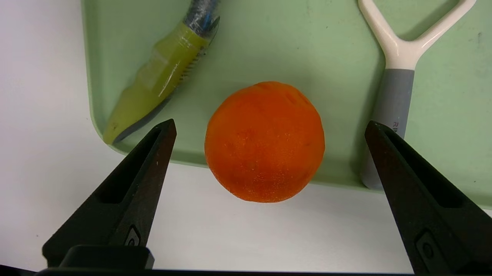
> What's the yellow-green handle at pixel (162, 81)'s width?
2.9 centimeters
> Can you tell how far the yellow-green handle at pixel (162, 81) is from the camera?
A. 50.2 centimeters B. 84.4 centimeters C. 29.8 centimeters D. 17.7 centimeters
D
